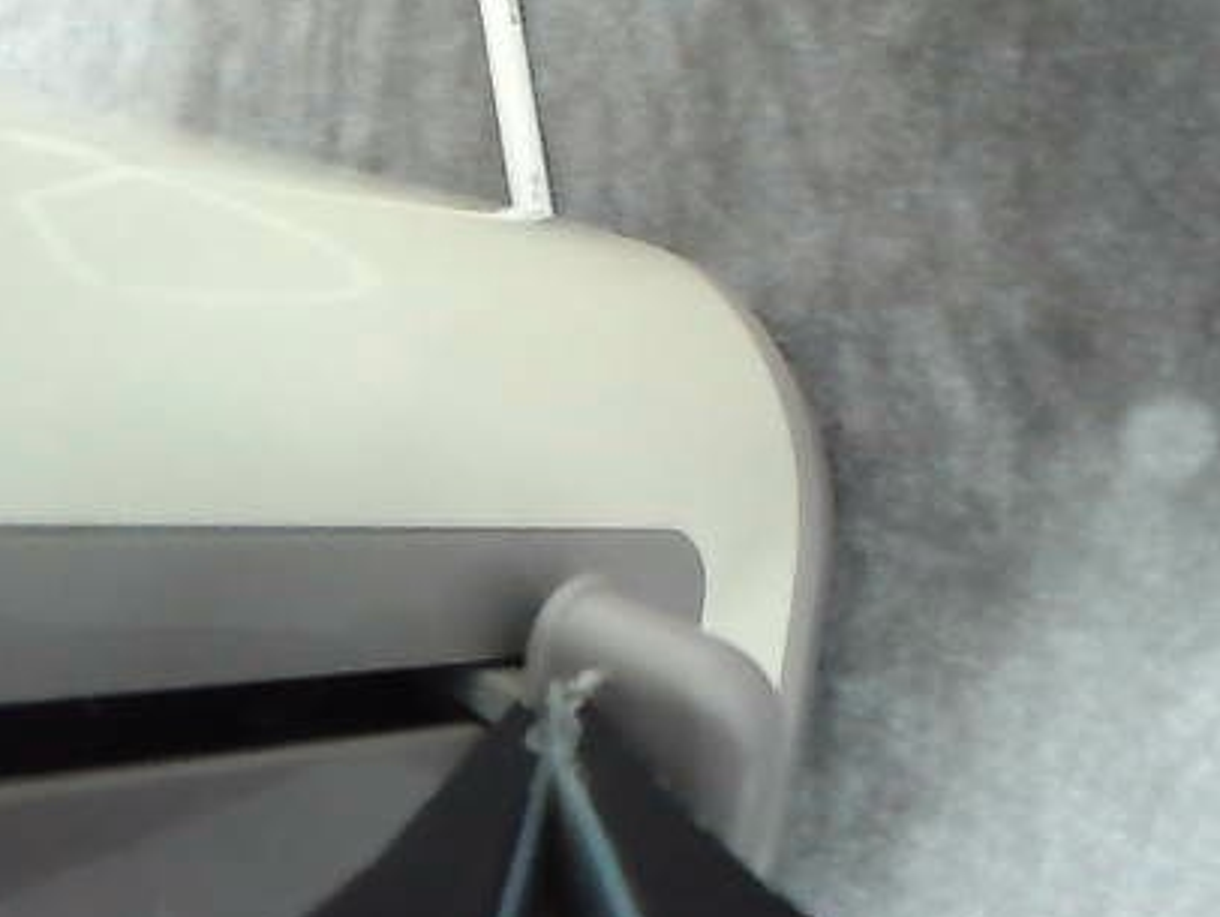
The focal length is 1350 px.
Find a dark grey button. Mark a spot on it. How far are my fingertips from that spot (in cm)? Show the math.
Where the fingertips would meet: at (572, 734), depth: about 13.4 cm
Dark grey button: at (641, 662), depth: about 13.5 cm
Forward = object depth - fingertip depth = 13.5 - 13.4 = 0.1 cm
Right of the fingertips: about 0.7 cm
Down from the fingertips: about -0.7 cm
Straight-line distance = sqrt(forward^2 + right^2 + down^2) = sqrt(0.1^2 + 0.7^2 + (-0.7)^2) = 1.0 cm
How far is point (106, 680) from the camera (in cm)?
11.0
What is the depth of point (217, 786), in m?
0.119
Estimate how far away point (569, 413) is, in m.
0.147
